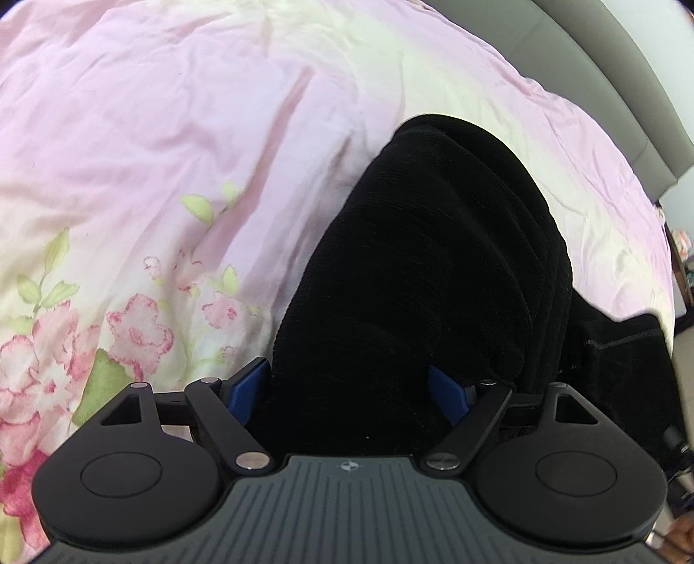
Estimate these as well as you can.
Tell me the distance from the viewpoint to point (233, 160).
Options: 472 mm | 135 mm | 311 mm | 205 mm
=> 205 mm
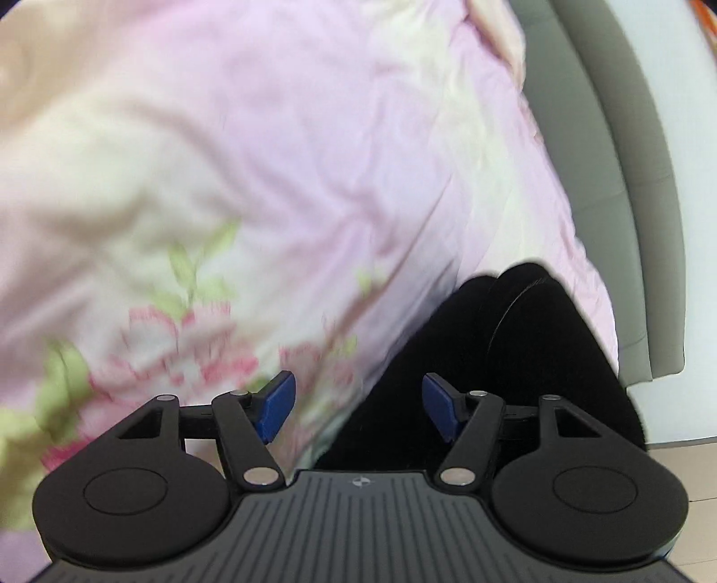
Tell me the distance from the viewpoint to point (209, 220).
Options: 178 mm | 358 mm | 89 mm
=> 178 mm
